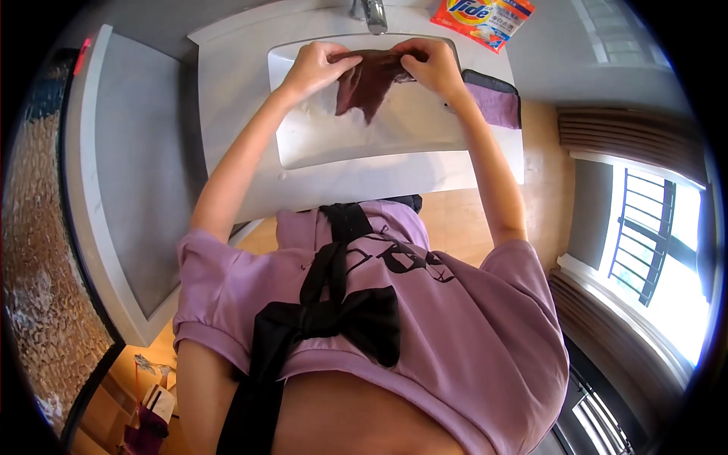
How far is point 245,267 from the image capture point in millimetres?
236

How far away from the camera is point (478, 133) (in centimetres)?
25.1

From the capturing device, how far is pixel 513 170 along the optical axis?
1.613ft

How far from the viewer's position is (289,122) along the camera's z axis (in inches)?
18.57

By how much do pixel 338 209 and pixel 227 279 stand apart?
0.873 ft

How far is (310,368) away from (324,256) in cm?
13.5

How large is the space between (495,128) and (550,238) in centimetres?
172.9

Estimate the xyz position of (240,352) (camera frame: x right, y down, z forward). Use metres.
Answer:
(-0.100, 0.094, 0.164)

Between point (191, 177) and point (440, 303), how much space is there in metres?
0.55

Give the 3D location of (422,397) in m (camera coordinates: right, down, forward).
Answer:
(0.048, 0.114, 0.140)

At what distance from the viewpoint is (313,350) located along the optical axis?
0.18 m

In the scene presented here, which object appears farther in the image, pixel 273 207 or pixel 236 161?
pixel 273 207

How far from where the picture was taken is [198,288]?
192 millimetres

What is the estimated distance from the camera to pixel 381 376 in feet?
0.51

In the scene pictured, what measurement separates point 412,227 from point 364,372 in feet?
1.14

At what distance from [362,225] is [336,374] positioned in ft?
0.87

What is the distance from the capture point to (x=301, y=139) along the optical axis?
50.5 cm

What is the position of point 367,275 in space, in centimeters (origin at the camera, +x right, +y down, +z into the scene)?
(1.0, 3.5, 24.3)

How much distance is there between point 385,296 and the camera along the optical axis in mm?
204
